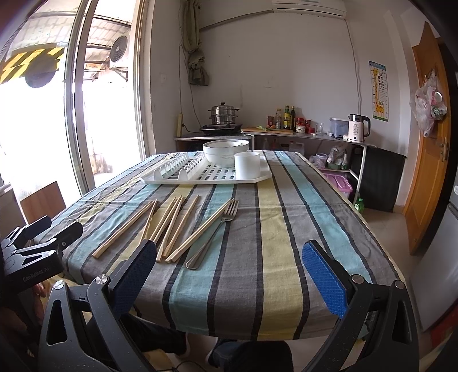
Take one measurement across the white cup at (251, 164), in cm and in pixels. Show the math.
Actual span ≈ 6.5 cm
Edge pixels: (235, 165), (260, 164)
Span in pixels = √((260 - 235)² + (165 - 164)²) = 25 px
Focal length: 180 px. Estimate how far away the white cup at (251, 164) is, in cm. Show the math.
Depth = focal length × actual span / span in pixels = 180 × 6.5 / 25 = 46.8 cm
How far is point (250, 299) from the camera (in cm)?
16.0
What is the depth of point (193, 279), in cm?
18.8
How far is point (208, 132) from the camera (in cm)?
153.1
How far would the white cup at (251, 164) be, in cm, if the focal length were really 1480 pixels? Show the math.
Depth = focal length × actual span / span in pixels = 1480 × 6.5 / 25 = 384.8 cm
